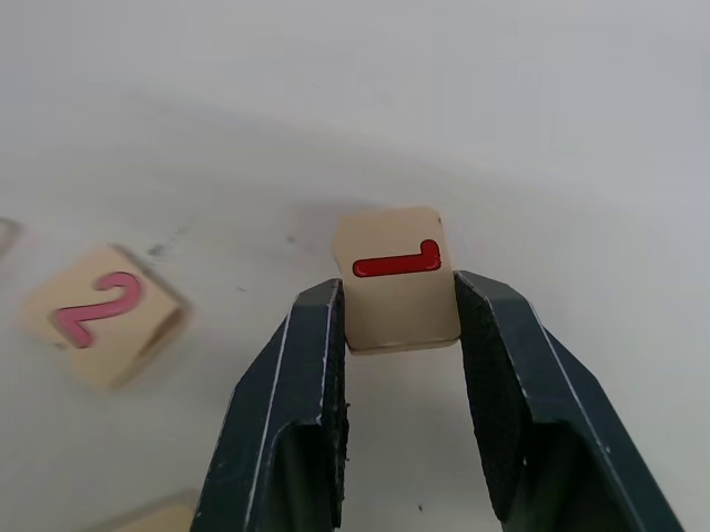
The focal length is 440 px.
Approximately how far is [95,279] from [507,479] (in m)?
0.112

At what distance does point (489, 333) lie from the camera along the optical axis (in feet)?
0.244

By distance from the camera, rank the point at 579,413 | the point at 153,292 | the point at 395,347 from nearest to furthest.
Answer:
the point at 579,413, the point at 395,347, the point at 153,292

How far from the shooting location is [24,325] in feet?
0.364

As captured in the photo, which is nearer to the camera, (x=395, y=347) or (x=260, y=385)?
(x=260, y=385)

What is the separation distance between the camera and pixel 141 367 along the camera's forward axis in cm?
10.8

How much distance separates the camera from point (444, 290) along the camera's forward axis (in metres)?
0.097

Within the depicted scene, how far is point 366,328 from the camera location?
0.095 metres

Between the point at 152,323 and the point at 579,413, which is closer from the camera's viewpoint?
the point at 579,413

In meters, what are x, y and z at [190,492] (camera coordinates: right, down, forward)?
(-0.036, 0.050, 0.093)

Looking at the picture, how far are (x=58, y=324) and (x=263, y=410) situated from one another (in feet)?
0.270

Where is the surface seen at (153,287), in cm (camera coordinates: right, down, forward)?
(-5.6, 0.7, 11.9)

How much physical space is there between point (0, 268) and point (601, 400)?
0.476ft

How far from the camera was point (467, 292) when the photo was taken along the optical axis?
9.0 cm

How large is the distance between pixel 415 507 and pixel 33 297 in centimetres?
11.2

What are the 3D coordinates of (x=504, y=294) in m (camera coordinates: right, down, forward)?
(0.027, 0.006, 0.081)

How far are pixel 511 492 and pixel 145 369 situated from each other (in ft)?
0.287

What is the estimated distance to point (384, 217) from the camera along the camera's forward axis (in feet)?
0.356

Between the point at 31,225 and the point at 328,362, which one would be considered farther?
the point at 31,225

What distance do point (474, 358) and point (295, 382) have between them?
3.8cm

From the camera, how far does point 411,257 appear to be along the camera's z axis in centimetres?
10.1

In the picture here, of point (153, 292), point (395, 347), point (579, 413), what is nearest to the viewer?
point (579, 413)

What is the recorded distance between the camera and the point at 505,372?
66 mm
